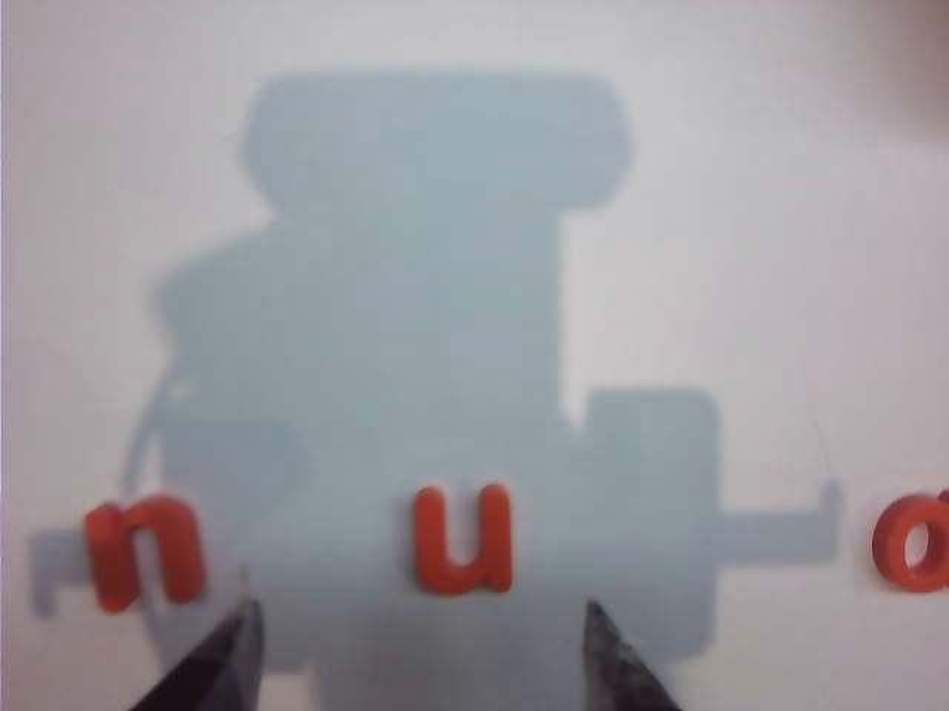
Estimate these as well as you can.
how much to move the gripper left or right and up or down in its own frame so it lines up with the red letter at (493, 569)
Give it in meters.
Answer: Right by 0.01 m, down by 0.04 m.
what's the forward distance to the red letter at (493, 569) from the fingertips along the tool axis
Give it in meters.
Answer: 0.04 m.
